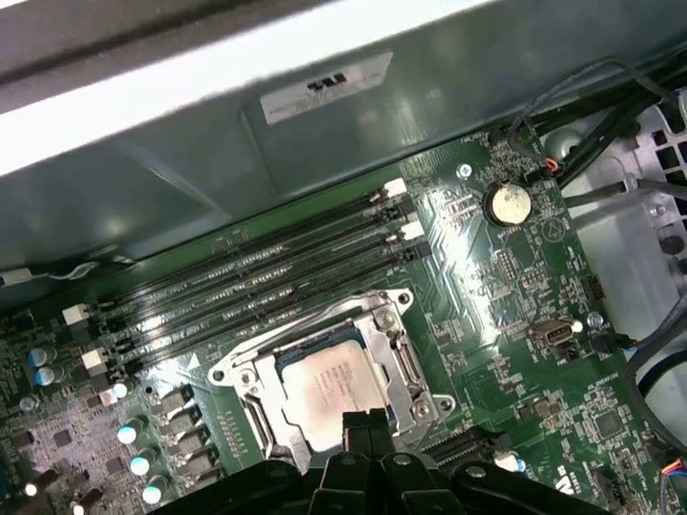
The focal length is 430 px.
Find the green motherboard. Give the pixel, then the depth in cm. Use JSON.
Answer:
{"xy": [505, 279], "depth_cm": 21.2}

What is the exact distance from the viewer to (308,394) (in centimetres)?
19.4

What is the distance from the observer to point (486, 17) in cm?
9.2

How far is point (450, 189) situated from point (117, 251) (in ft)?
0.51

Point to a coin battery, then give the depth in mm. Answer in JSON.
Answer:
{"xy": [507, 202], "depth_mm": 206}

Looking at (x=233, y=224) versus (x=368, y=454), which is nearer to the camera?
(x=368, y=454)

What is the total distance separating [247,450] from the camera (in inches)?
7.78

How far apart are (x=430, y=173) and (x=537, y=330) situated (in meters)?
0.09

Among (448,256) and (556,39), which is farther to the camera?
(448,256)

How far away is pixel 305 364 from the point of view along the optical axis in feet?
0.64

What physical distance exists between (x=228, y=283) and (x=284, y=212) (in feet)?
0.14

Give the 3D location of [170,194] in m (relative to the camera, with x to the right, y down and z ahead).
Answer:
(-0.052, -0.020, 0.128)

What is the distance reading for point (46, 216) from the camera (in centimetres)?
11.0

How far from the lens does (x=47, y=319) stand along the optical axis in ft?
0.63

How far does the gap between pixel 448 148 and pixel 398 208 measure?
0.05 meters

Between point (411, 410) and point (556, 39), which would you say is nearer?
point (556, 39)

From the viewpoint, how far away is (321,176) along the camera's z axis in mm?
179

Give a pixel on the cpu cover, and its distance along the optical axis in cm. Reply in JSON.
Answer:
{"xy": [395, 359], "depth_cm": 19.9}

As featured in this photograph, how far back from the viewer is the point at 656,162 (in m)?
0.23

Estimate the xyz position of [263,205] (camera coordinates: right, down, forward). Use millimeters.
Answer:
(-34, -25, 189)
